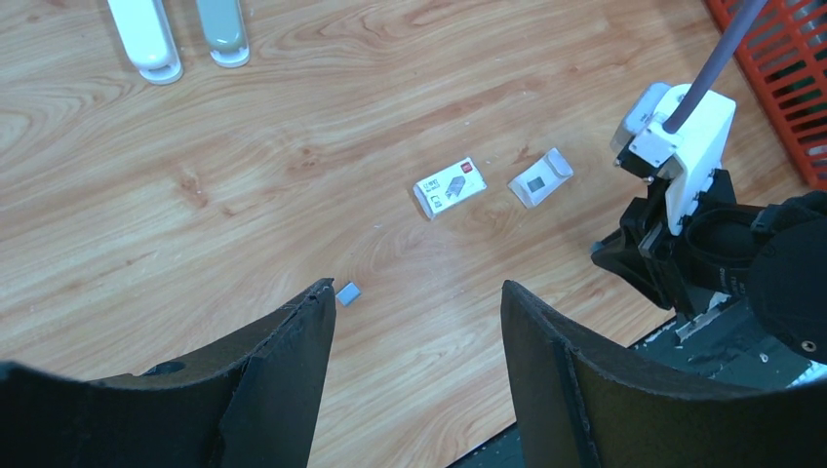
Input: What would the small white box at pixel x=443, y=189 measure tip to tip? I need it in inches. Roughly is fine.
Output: 2
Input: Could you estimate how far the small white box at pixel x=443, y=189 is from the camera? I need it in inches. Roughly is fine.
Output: 14
